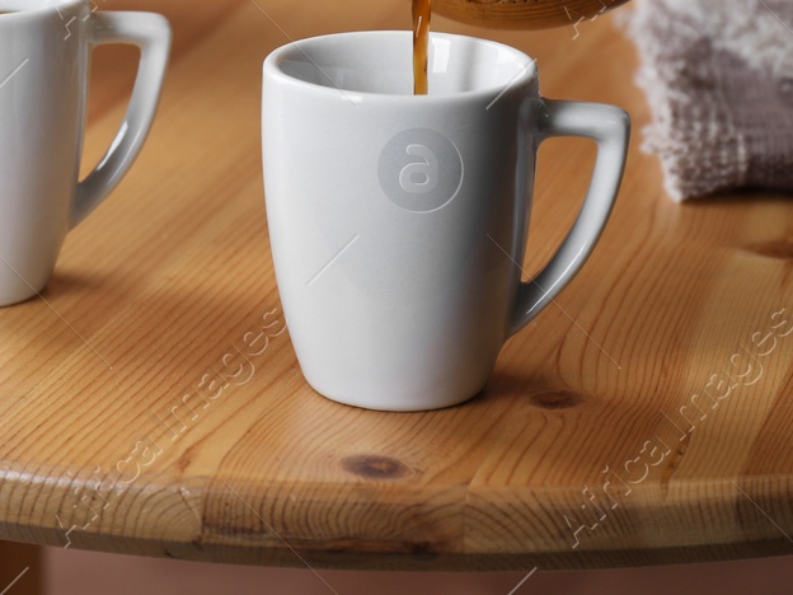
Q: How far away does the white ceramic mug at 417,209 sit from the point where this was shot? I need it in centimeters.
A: 59.0
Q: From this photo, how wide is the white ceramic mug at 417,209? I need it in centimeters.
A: 7.6
